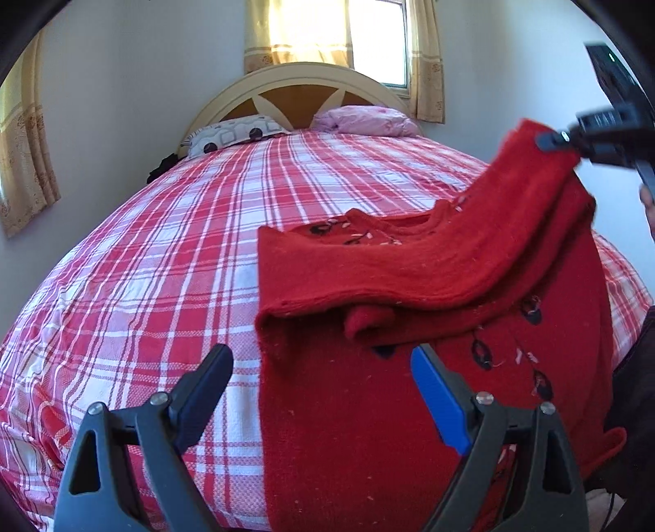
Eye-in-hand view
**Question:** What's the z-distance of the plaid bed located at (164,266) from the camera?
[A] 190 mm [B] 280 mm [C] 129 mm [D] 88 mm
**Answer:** B

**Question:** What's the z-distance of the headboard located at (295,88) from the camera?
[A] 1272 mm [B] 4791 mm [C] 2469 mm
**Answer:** A

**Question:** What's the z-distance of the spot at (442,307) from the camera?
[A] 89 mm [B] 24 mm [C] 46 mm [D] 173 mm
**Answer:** D

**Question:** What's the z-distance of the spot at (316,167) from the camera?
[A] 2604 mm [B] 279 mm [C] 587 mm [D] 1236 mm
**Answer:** C

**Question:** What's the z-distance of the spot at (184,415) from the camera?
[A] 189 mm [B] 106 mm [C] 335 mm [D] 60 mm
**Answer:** D

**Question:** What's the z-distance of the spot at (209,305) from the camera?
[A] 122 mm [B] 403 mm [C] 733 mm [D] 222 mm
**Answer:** D

